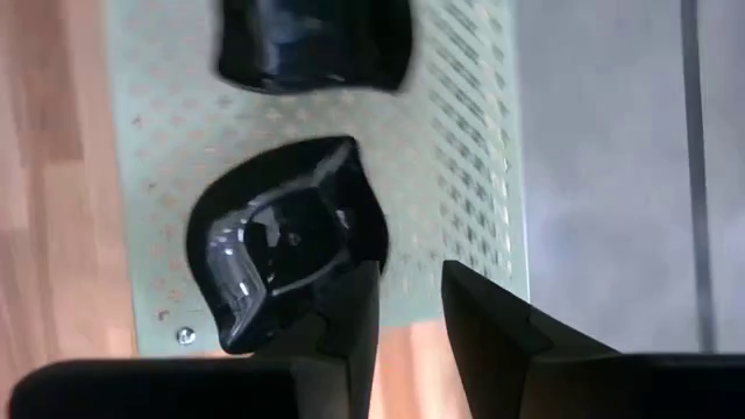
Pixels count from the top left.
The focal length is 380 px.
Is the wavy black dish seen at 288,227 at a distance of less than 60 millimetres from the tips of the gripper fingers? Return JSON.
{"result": false}
